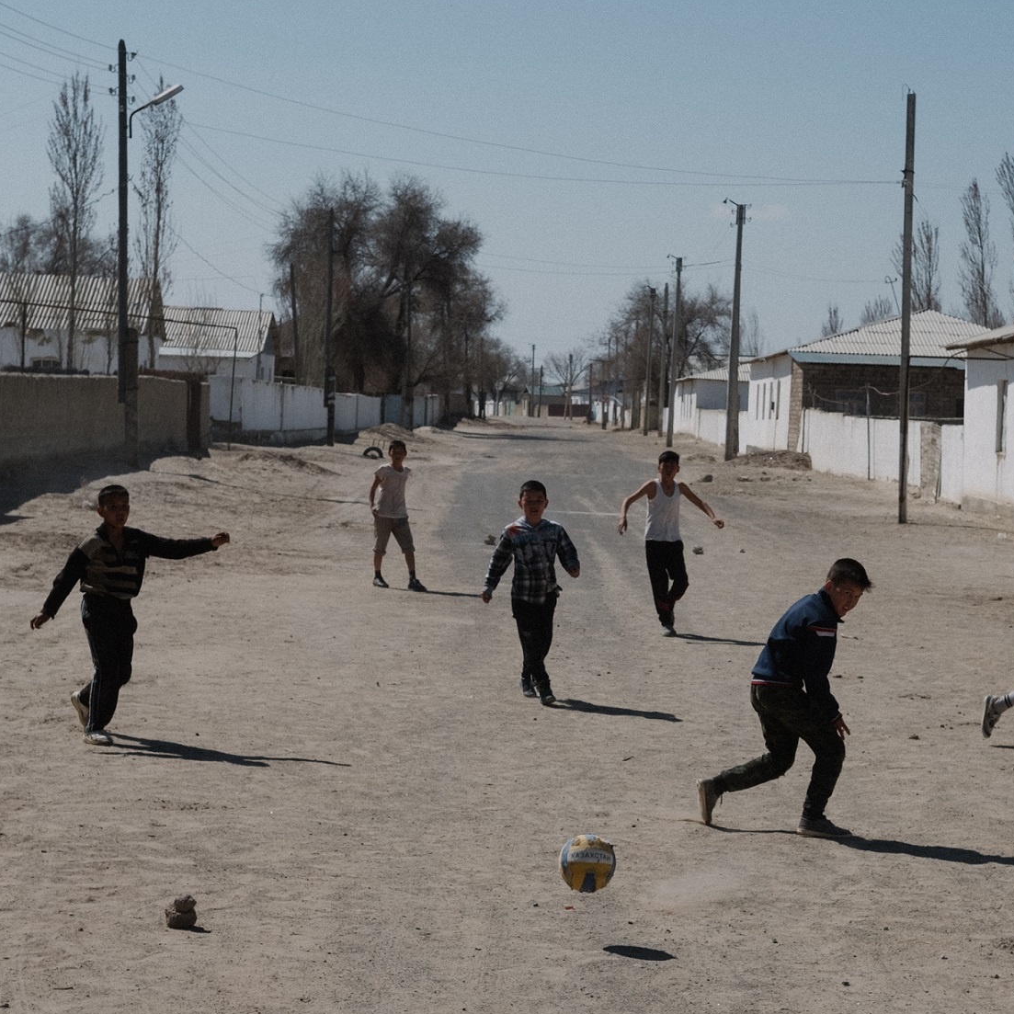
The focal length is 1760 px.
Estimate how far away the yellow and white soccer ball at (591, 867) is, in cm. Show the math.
Edges: (587, 834), (587, 893)
Actual size ≈ 23.8 cm
Size in the image = 893 − 834 = 59 px
Depth = focal length × actual size ÷ size in the image = 1760 × 23.8 ÷ 59 = 710.0 cm
